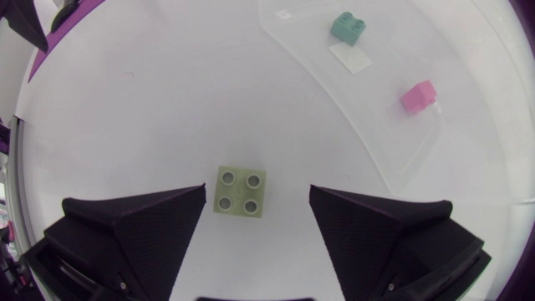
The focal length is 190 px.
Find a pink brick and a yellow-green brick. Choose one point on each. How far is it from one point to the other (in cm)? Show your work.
Pink brick: pixel (418, 97), depth ≈ 13.5 cm
Yellow-green brick: pixel (241, 191), depth ≈ 11.4 cm
Offset in the image plane ≈ 18.3 cm
Depth offset = 13.5 - 11.4 = 2.1 cm
Straight-line distance = √(offset in the image plane² + depth offset²) = √(18.3² + 2.1²) = 18.4 cm
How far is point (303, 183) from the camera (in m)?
0.137
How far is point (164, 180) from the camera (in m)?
0.134
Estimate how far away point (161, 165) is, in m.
0.138
